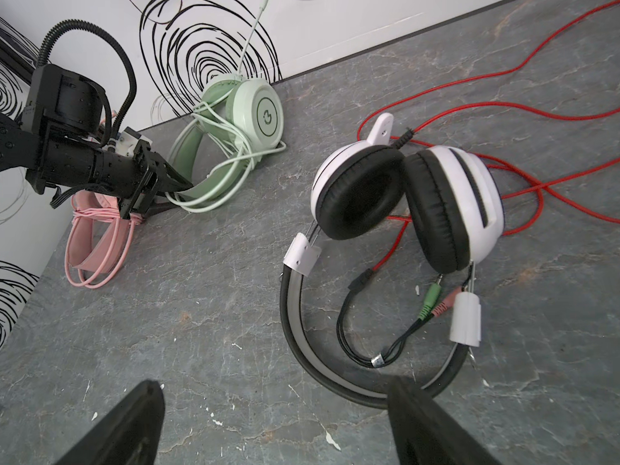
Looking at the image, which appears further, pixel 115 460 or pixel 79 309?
pixel 79 309

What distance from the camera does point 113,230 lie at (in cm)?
43.4

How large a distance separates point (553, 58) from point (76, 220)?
0.77 meters

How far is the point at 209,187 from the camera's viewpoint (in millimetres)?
403

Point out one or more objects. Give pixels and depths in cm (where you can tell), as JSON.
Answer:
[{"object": "mint-green headset", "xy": [259, 110], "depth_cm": 39.8}, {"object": "white-and-black headset", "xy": [457, 202], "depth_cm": 21.1}, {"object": "pink headset", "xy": [91, 248]}]

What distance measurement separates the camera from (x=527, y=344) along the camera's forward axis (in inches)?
9.50

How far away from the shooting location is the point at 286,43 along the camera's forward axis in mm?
524

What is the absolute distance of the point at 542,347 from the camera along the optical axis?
23.8cm

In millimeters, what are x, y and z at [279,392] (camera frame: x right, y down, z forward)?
(-32, 153, 283)

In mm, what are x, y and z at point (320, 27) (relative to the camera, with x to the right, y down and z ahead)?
(14, -339, 497)

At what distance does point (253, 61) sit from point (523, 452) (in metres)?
0.64

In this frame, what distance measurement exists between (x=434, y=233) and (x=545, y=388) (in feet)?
0.43

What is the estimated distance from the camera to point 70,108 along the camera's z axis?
294 millimetres

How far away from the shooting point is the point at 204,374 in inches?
12.53

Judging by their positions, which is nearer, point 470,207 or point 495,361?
point 470,207

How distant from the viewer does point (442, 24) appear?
1.506ft

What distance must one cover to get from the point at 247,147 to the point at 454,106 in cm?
26.8

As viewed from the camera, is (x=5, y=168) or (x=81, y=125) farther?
(x=81, y=125)
